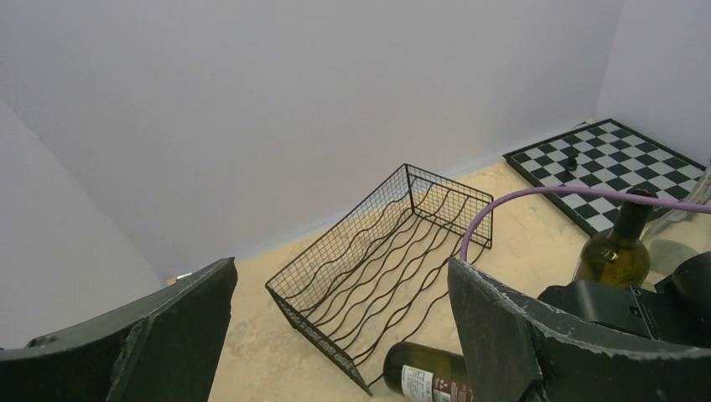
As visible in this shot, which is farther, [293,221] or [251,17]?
[293,221]

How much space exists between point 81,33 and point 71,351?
660mm

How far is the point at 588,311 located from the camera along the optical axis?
25.2 cm

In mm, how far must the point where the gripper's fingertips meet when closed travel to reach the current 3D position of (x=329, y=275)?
621

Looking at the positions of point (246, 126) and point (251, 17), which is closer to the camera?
point (251, 17)

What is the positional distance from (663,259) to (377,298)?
0.450 meters

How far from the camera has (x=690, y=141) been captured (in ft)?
2.548

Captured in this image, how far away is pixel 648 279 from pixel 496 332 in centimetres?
58.2

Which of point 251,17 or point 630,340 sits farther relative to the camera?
point 251,17

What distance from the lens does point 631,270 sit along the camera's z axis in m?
0.428

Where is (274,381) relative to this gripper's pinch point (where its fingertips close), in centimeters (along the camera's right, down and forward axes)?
(-14.0, 27.9, 46.4)

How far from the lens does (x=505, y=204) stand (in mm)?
808

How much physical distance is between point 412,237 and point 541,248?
0.839 feet

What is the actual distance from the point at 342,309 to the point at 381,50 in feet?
1.654

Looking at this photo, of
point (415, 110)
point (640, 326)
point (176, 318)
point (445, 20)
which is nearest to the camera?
point (176, 318)

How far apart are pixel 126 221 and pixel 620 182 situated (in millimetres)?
1038

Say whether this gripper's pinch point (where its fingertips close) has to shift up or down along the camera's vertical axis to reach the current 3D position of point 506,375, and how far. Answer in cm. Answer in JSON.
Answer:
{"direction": "down", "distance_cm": 2.0}

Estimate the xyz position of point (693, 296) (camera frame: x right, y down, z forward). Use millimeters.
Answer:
(228, 63, 244)

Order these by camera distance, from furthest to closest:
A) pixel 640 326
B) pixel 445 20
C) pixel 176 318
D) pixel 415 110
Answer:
pixel 415 110, pixel 445 20, pixel 640 326, pixel 176 318

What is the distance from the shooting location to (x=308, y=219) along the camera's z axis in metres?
0.873

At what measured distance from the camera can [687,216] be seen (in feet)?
1.512

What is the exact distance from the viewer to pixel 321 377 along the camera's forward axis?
603mm

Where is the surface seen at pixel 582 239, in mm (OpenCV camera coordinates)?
(435, 69, 703)

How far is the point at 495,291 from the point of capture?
10.4cm

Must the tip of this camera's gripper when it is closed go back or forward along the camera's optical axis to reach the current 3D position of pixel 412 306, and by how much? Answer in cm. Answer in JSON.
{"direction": "forward", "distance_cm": 51.8}

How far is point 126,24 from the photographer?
54.3cm

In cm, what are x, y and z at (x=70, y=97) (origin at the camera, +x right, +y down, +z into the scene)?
(-46.9, -17.2, 57.3)
